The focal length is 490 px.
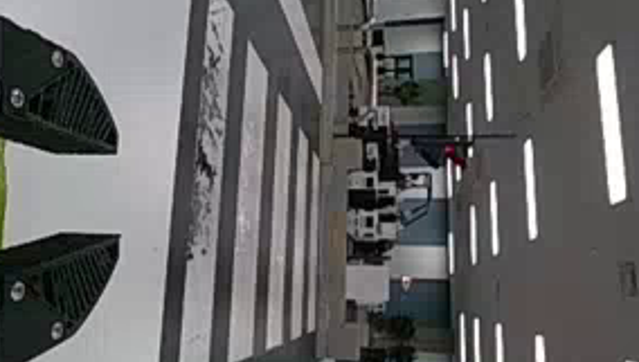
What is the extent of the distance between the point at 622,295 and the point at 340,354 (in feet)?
11.34

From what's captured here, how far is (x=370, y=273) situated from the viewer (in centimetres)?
867.8

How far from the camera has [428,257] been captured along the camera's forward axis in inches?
591.40

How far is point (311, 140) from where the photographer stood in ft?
20.12

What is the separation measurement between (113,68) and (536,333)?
658.1 centimetres

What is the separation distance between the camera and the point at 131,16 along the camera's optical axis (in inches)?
21.55

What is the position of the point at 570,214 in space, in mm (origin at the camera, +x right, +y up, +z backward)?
(2443, -335, -5023)

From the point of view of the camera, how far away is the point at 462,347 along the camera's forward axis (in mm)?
11892

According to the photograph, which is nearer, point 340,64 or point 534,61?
point 534,61

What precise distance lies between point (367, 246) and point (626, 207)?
6978 mm

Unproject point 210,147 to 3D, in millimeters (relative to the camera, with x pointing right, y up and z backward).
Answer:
(-630, 193, -2763)

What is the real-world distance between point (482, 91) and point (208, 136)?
8.13 meters

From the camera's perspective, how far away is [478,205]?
1009.9 centimetres

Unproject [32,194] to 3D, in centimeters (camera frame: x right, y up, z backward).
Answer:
(-23.9, -1.1, -38.5)

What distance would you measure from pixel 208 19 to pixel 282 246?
2.35m

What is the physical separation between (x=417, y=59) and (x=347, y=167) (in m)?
10.08

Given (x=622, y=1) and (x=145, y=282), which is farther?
(x=622, y=1)

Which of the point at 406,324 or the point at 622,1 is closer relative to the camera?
the point at 622,1

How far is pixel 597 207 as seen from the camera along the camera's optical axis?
440.5 cm

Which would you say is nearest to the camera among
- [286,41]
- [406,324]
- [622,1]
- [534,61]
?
[622,1]

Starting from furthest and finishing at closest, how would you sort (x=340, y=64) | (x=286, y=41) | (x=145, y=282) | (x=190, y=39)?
(x=340, y=64) > (x=286, y=41) > (x=190, y=39) > (x=145, y=282)

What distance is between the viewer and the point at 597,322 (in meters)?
4.31

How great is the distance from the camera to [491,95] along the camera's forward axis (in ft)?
29.01
